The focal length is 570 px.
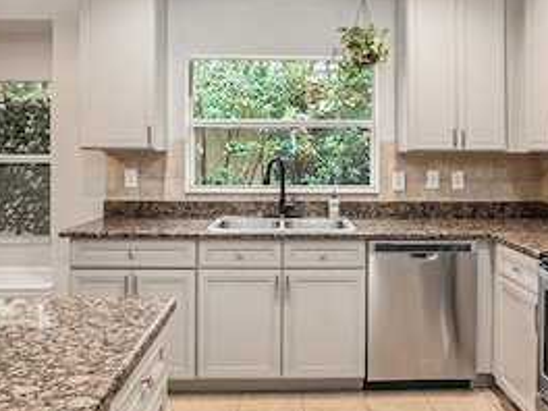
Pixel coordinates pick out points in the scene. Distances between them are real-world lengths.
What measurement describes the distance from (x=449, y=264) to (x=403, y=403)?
0.78m

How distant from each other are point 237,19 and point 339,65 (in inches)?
29.6

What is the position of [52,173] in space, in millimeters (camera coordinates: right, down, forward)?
(-1437, -227, 3842)

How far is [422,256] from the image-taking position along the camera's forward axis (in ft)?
10.3

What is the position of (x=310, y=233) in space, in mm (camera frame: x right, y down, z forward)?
(210, 144, 3185)

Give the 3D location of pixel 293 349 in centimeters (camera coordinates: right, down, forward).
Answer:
(12, 79, 327)

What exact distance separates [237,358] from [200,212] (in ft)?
3.30

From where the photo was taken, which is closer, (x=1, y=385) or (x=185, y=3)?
(x=1, y=385)

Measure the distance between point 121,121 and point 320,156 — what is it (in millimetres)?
1310

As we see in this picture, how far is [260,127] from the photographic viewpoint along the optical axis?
3.88m

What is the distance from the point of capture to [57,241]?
3826 mm

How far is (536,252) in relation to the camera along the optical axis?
8.24 ft

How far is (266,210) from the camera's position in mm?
3784

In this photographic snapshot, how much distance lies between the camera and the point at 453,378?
3.25 m

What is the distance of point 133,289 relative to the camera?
10.7 feet

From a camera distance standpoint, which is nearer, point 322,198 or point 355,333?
point 355,333

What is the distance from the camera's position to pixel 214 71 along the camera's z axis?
386 centimetres

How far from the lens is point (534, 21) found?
3093 millimetres

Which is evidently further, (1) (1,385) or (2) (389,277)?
(2) (389,277)

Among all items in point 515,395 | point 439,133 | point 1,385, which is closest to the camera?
point 1,385

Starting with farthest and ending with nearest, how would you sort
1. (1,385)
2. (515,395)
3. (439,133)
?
(439,133) > (515,395) > (1,385)

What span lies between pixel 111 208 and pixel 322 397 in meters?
1.80

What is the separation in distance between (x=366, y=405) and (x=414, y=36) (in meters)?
2.12
